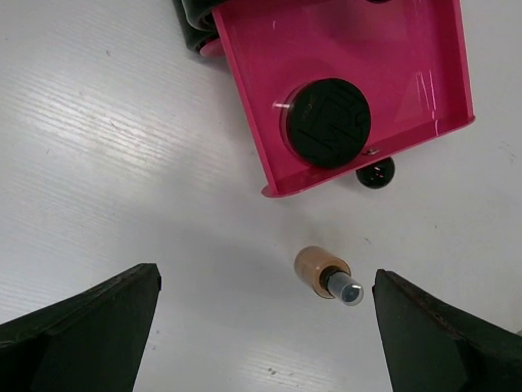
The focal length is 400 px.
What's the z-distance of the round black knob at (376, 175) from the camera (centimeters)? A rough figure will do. 30
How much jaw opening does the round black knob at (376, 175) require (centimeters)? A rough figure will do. 3
